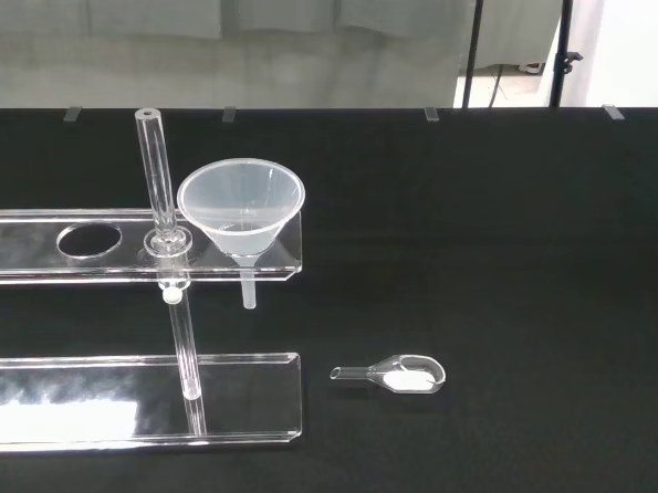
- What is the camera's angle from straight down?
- 51°
